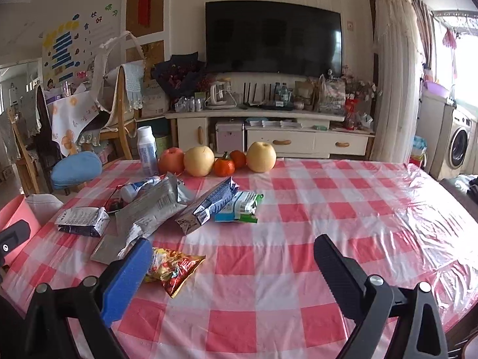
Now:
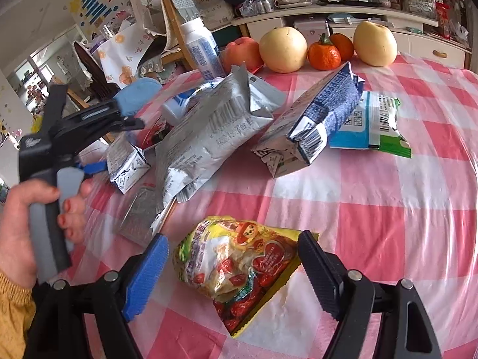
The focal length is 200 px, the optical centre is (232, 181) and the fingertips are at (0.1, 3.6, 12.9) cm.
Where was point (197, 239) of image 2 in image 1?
[153, 253]
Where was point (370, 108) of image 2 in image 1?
[237, 201]
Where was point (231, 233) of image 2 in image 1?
[167, 252]
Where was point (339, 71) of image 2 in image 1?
[223, 182]
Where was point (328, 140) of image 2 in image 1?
[212, 216]
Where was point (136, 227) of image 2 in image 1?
[105, 256]
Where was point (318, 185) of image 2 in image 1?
[207, 238]
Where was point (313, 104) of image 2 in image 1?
[205, 200]
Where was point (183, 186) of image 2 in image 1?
[137, 235]
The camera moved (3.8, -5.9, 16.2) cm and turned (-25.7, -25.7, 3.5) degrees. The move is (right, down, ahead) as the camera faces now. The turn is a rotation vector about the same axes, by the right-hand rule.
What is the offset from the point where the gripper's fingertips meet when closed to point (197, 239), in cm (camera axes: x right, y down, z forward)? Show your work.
In image 1: (153, 253)
Lens distortion: too large to triangulate
Depth ~ 12.0 cm
Right of the camera ~ -2.2 cm
Down from the camera ~ 3.6 cm
From the fingertips = (right, down, depth) - fingertips = (-2.2, 3.6, 12.0) - (0.1, 3.6, 12.9) = (-2.3, 0.0, -0.9) cm
Between the fingers? maybe
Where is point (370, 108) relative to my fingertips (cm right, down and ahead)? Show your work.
In image 1: (237, 201)
Lens distortion: too large to triangulate
Depth ~ 13.3 cm
Right of the camera ~ 11.9 cm
Down from the camera ~ -6.3 cm
From the fingertips = (right, down, depth) - fingertips = (11.9, -6.3, 13.3) - (0.1, 3.6, 12.9) = (11.8, -9.9, 0.4) cm
Between the fingers? no
